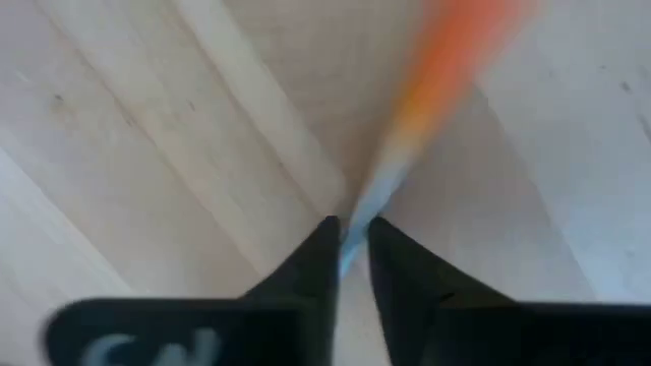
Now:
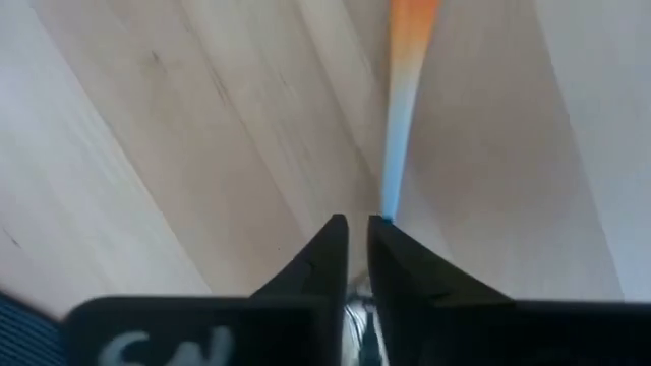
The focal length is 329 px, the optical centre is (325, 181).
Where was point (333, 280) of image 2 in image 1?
on the gripper
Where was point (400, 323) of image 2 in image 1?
on the gripper
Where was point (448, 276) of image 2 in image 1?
on the gripper
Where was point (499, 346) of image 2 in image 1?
on the gripper
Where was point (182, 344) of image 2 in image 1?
on the gripper
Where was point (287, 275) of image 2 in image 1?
on the gripper
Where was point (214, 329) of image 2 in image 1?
on the gripper
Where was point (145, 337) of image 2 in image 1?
on the gripper
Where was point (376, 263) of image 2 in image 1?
on the gripper
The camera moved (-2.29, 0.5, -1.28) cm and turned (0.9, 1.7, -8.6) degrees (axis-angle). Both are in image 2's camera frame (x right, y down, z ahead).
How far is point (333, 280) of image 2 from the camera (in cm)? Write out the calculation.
In image 1: it moves with the camera, so can't triangulate
Depth ~ 6.6 cm
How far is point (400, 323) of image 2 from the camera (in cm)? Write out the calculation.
In image 1: it moves with the camera, so can't triangulate
Depth ~ 7.4 cm
